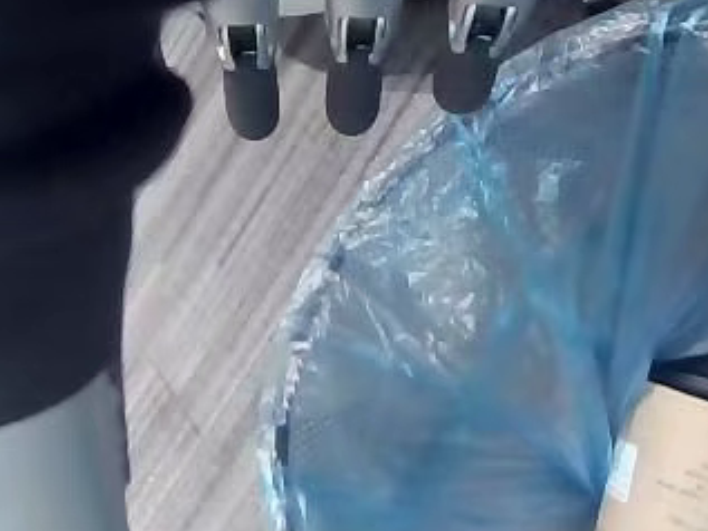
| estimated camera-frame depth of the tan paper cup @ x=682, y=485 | 12.2 in. |
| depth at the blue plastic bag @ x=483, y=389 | 11.4 in. |
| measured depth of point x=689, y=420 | 12.3 in. |
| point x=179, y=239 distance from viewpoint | 34.7 in. |
